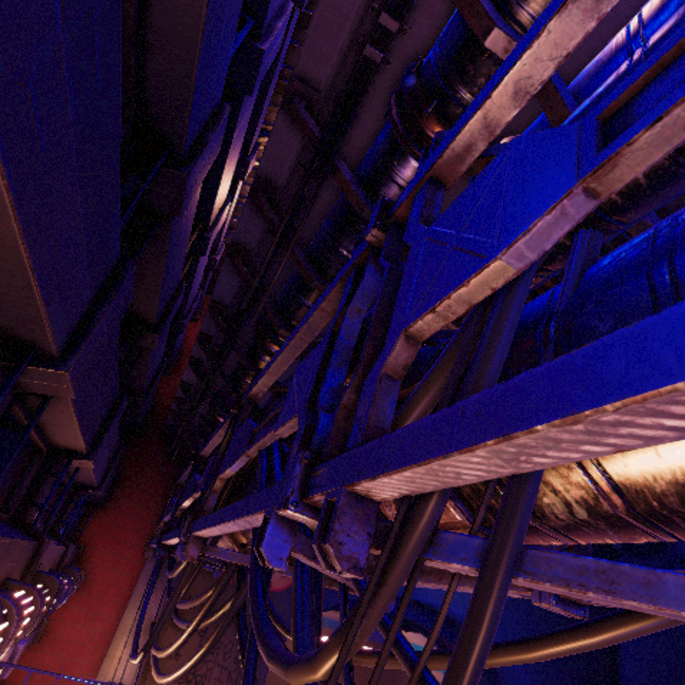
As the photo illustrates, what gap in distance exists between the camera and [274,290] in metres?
8.61

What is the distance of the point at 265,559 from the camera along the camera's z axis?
2.76 metres

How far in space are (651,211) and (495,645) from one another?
263 centimetres

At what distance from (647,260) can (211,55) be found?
523 centimetres

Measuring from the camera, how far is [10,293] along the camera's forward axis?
347 centimetres

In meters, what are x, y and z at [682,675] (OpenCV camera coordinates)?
(16.18, 15.87, 20.36)

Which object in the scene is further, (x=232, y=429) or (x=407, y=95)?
(x=232, y=429)

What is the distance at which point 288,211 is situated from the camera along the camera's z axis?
5.19 m

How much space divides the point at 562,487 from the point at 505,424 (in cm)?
101

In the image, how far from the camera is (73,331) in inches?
184

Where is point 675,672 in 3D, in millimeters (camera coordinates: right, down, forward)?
(15928, 15825, 20486)

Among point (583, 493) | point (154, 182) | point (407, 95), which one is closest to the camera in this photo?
point (583, 493)

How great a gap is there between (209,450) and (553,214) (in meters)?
10.2

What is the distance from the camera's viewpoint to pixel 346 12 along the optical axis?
15.1 feet

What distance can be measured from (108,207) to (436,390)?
3380mm

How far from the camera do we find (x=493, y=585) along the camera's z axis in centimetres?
165

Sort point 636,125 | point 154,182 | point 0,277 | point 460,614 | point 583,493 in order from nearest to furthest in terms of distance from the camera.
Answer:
point 636,125, point 583,493, point 0,277, point 154,182, point 460,614

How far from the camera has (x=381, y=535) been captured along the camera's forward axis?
1964mm

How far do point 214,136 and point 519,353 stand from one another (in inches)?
235

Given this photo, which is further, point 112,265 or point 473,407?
point 112,265

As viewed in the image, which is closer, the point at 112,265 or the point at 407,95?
the point at 407,95

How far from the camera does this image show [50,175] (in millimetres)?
2937

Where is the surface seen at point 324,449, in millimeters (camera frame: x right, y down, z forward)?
(-102, 625, 2587)
